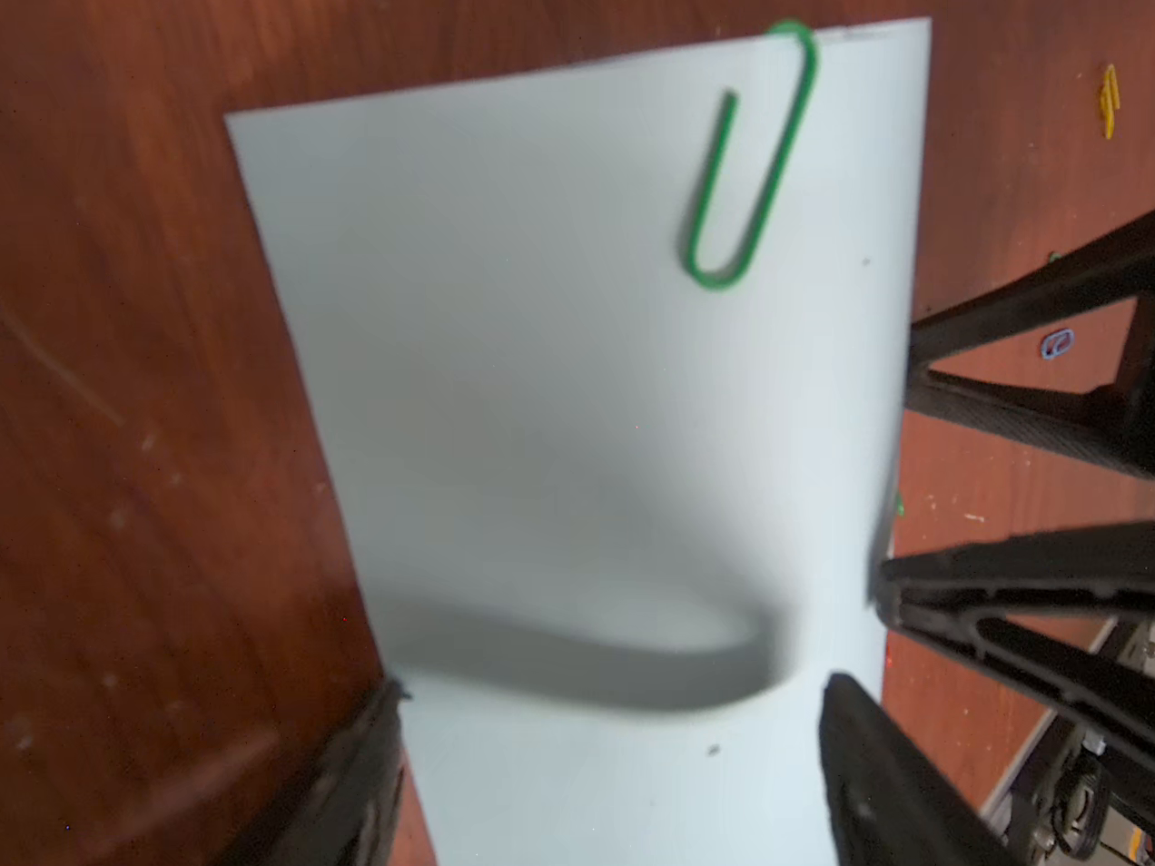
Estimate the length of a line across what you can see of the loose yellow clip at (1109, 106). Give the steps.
True span ≈ 2.5 cm
Edges: (1106, 66), (1112, 137)
Apparent span = √((1112 − 1106)² + (137 − 66)²) = 71 px
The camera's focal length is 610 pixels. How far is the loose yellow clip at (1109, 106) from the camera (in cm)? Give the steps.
Distance = focal length × true span ÷ apparent span = 610 × 2.5 ÷ 71 = 21.5 cm
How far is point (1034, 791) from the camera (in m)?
0.315
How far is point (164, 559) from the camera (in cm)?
7.4
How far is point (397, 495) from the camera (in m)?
0.089
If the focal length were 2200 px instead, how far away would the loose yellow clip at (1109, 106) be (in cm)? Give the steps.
Distance = focal length × true span ÷ apparent span = 2200 × 2.5 ÷ 71 = 77.5 cm
